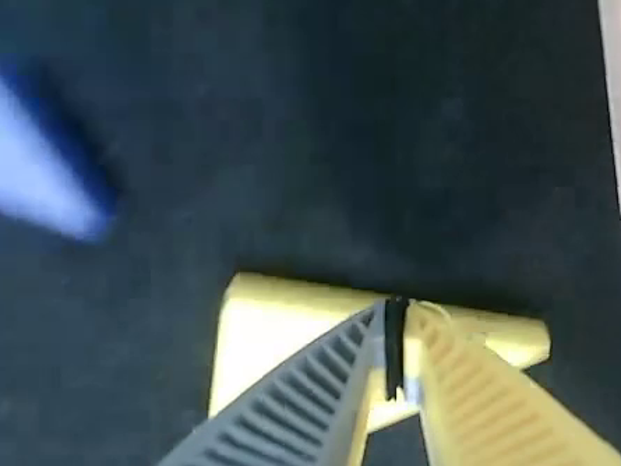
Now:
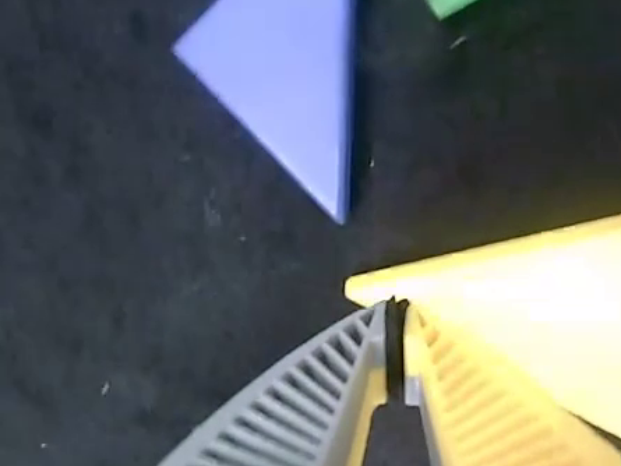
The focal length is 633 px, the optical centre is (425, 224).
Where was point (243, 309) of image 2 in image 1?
[62, 342]
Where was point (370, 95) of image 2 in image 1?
[51, 68]
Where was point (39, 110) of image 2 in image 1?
out of view
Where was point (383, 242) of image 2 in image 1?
[174, 231]
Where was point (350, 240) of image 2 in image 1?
[136, 241]
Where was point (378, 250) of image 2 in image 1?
[175, 241]
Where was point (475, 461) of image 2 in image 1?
moved
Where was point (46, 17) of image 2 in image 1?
out of view
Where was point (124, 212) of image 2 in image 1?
out of view
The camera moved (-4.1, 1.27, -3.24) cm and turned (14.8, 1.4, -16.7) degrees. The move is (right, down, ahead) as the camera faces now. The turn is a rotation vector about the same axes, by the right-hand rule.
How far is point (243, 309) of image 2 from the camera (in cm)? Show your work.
Match in image 1: (62, 342)
Lens distortion: small
Without the rotation = (62, 342) rotated by (-14.8, -1.4, 16.7) degrees = (-28, 399)
Parallax in x = -28 − 243 = -271 px
Pixels from centre = -28 − 425 = -453 px
Depth = (focal length × move right − pixels from centre × move ahead) ÷ parallax = (633 × (-4.1) − (-453) × (-3.24)) ÷ (-271) = (-2595.3 − 1467.72) ÷ (-271) = -4063.02 ÷ (-271) = 15.0 cm
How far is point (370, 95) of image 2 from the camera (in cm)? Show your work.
Match in image 1: (51, 68)
Lens distortion: small
Without the rotation = (51, 68) rotated by (-14.8, -1.4, 16.7) degrees = (85, 133)
Parallax in x = 85 − 370 = -285 px
Pixels from centre = 85 − 425 = -340 px
Depth = (focal length × move right − pixels from centre × move ahead) ÷ parallax = (633 × (-4.1) − (-340) × (-3.24)) ÷ (-285) = (-2595.3 − 1101.6) ÷ (-285) = -3696.9 ÷ (-285) = 13.0 cm
